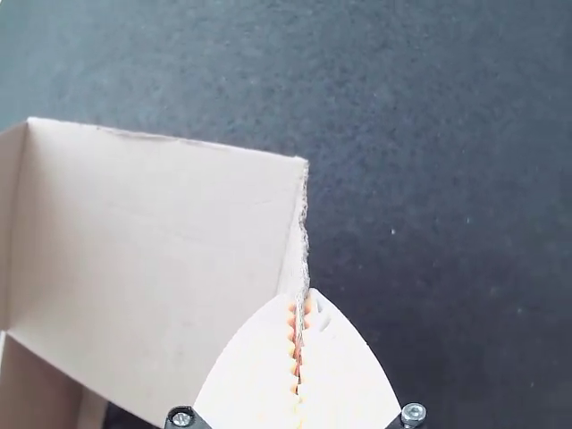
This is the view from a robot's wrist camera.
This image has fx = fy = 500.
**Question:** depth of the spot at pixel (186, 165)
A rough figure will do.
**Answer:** 20 cm.

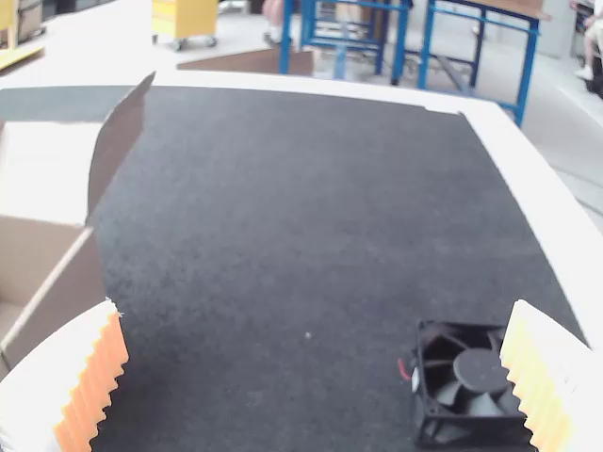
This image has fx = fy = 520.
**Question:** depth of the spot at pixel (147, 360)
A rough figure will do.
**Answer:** 34 cm.

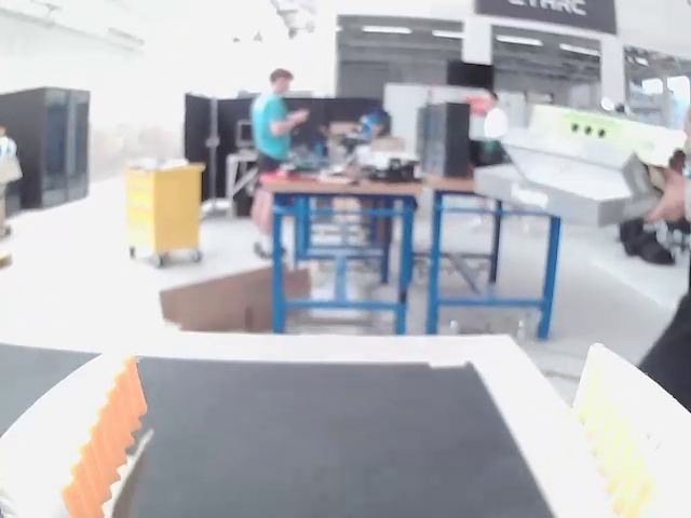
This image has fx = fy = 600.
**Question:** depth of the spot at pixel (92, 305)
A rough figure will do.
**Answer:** 384 cm.

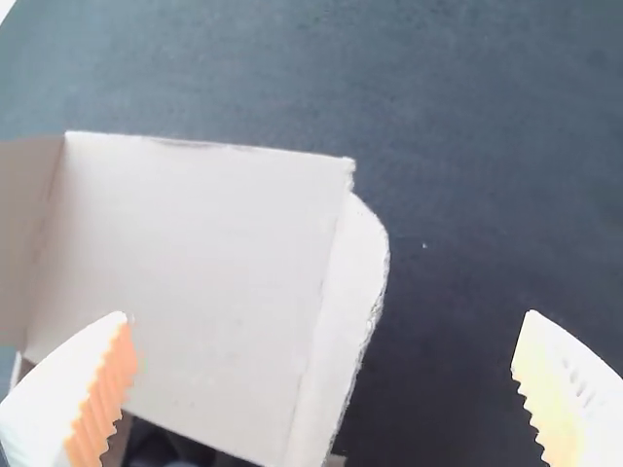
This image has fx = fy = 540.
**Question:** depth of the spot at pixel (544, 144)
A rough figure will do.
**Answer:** 31 cm.

